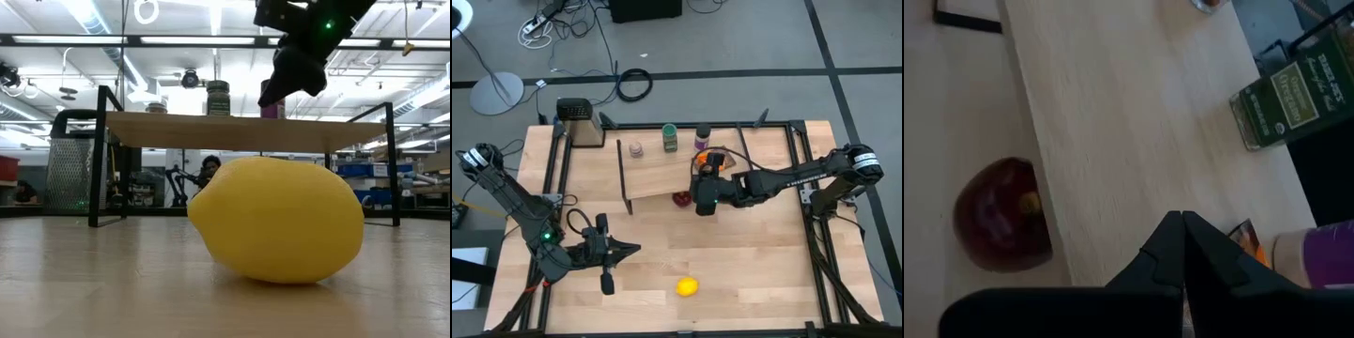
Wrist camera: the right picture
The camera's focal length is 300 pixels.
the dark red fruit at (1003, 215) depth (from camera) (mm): 170
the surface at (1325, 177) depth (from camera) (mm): 1745
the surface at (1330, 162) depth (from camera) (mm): 1704
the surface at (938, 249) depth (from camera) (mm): 214
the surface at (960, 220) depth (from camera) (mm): 177
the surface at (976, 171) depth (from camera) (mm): 243
